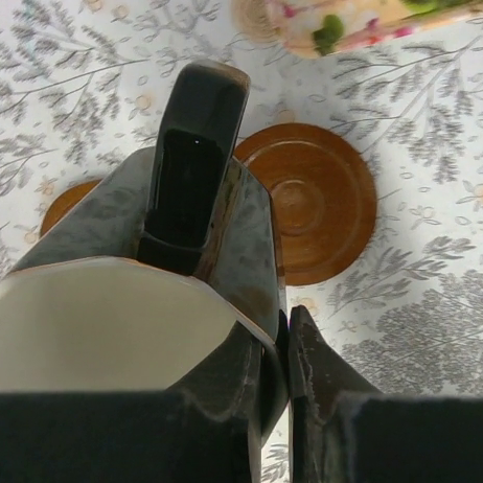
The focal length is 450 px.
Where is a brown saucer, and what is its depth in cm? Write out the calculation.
Pixel: (309, 167)
Edges: (286, 124), (344, 268)
Apparent size = √((344 - 286)² + (268 - 124)²) = 155 px
Actual size ≈ 10.2 cm
Depth = focal length × actual size / apparent size = 450 × 10.2 / 155 = 29.6 cm
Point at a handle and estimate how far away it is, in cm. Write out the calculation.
Pixel: (208, 98)
Edges: (162, 267), (216, 63)
Apparent size = √((216 - 162)² + (267 - 63)²) = 211 px
Actual size ≈ 4.8 cm
Depth = focal length × actual size / apparent size = 450 × 4.8 / 211 = 10.2 cm
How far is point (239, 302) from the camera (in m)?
0.11
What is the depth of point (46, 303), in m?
0.11
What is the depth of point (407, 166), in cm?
29.4
